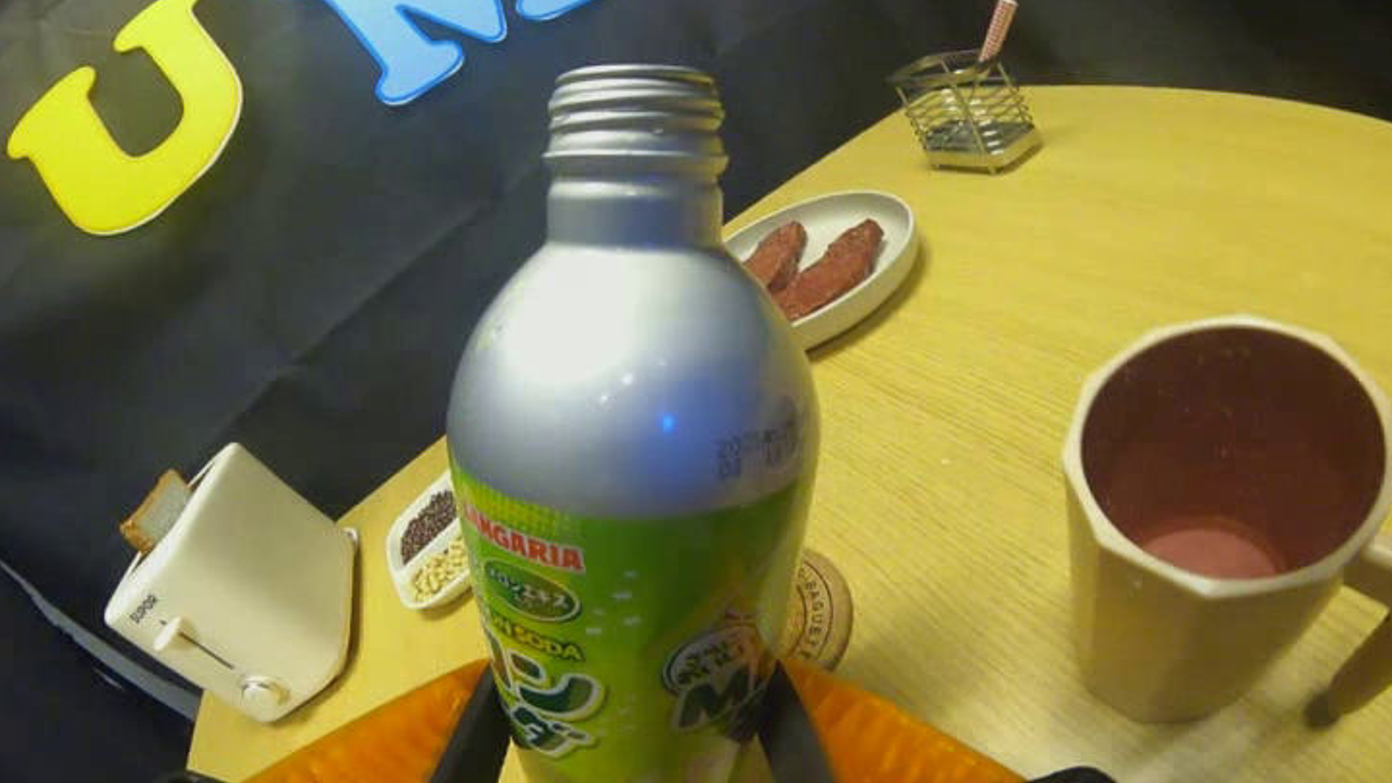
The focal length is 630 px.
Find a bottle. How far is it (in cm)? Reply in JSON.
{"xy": [633, 474], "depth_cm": 8.3}
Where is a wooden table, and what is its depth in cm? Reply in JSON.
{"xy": [1118, 223], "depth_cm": 29.5}
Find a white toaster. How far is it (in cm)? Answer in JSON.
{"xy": [240, 579], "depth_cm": 32.8}
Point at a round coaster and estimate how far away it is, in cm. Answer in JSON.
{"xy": [820, 609], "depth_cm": 22.6}
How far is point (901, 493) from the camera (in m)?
0.256
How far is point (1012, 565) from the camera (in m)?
0.198
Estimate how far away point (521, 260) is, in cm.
66.7
